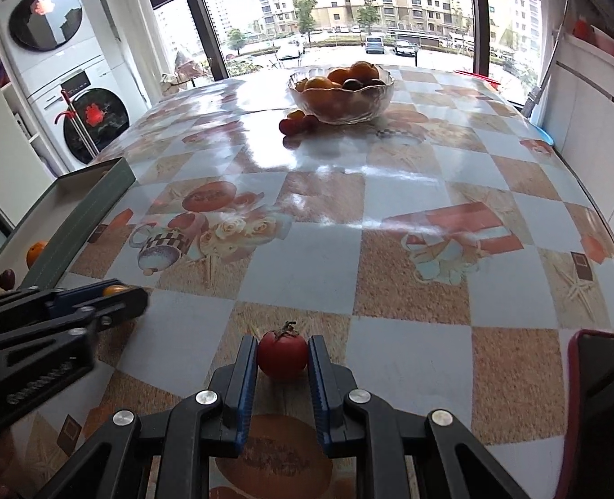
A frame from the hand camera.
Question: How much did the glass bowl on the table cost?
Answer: The photo doesn't show what the bowl cost, so I can't tell.

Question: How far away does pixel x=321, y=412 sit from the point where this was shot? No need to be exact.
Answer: 3 inches

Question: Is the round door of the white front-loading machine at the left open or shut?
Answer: It looks shut.

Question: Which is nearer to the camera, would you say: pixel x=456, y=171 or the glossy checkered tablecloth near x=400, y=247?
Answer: the glossy checkered tablecloth near x=400, y=247

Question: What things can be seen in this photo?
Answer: A black gripper, a small tomato, a checkered tablecloth, a glass bowl of fruit, a tray, a front-loading washing machine, and cars and buildings outside the windows.

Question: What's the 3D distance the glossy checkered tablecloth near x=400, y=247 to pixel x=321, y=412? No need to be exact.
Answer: 5 inches

